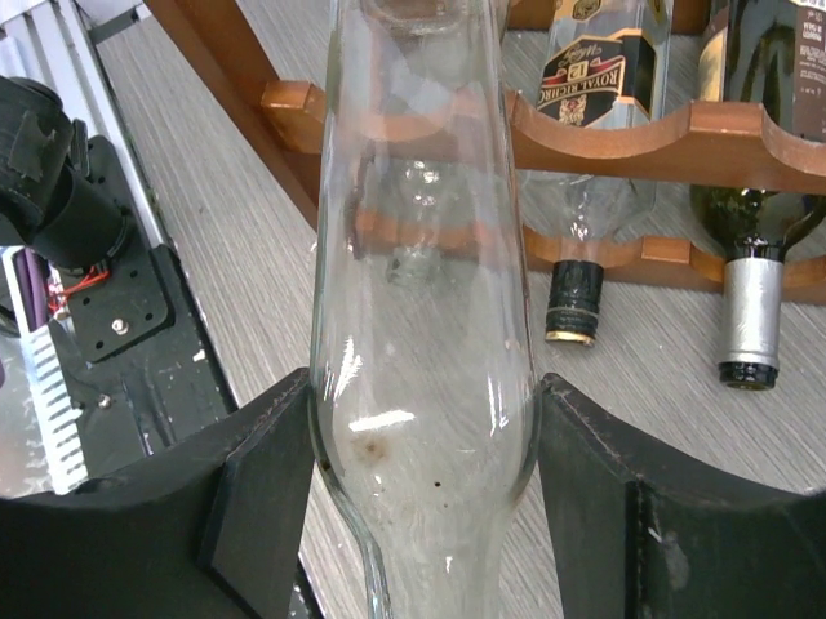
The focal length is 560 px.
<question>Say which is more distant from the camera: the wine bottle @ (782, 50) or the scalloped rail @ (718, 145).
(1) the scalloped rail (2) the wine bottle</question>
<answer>2</answer>
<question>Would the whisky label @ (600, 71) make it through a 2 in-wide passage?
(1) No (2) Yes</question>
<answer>1</answer>
